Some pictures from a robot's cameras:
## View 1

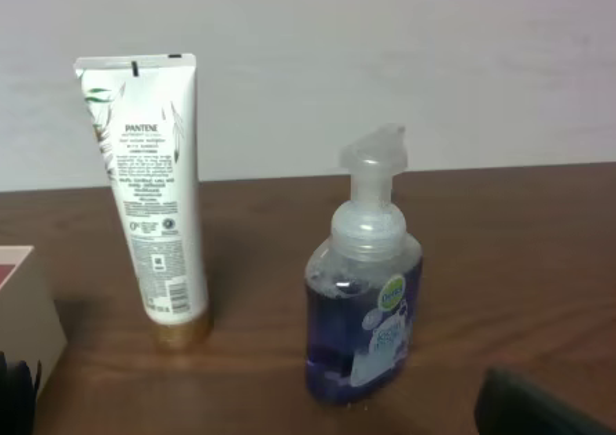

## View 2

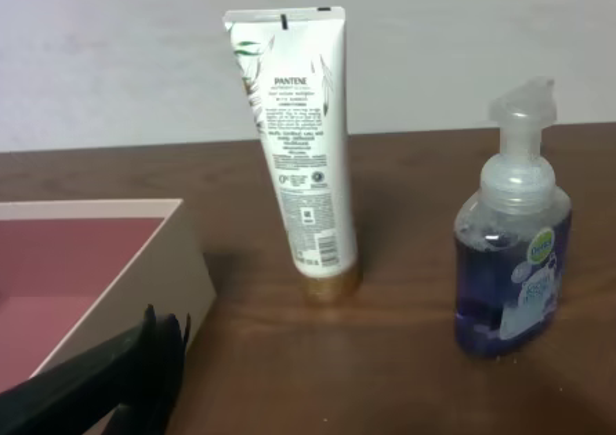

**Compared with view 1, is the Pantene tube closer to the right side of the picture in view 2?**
Yes

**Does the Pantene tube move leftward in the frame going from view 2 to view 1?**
Yes

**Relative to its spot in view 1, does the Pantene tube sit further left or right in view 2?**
Right

